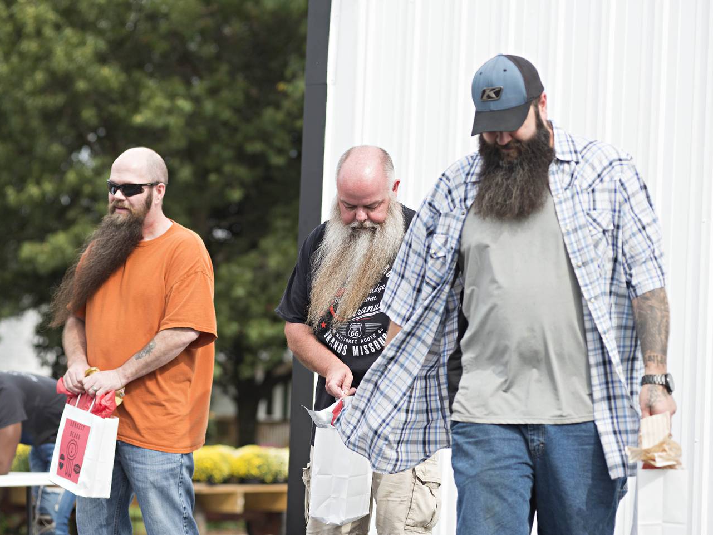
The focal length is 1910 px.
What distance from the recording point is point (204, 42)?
29549mm

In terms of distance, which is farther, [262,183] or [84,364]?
[262,183]

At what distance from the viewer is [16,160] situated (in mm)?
28396

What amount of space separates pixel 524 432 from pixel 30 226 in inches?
954

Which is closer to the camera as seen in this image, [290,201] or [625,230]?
[625,230]

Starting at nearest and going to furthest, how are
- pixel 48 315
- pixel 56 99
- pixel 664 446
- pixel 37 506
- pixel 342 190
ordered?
pixel 664 446 → pixel 342 190 → pixel 48 315 → pixel 37 506 → pixel 56 99

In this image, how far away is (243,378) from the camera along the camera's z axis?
31.1 m

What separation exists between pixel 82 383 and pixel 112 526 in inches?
26.0

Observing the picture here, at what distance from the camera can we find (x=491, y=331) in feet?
18.8

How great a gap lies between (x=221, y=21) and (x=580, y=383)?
24577mm

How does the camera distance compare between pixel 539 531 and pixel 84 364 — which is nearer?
pixel 539 531

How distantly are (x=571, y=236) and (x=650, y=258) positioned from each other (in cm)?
24

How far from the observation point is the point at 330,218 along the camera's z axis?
8407 millimetres

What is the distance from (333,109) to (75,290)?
2.28m

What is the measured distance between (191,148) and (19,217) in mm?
3651

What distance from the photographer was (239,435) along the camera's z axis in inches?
1382

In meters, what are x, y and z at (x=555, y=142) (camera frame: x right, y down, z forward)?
(0.63, -0.39, 6.02)

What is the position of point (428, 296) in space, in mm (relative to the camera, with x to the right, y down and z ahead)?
(234, 93, 6163)

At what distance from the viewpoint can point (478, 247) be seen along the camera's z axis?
5849 mm

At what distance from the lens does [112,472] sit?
8015 millimetres

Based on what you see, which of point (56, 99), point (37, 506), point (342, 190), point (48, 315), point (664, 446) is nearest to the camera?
point (664, 446)

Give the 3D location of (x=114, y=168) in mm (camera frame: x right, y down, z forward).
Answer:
(-1112, -453, 8782)

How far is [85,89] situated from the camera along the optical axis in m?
26.9
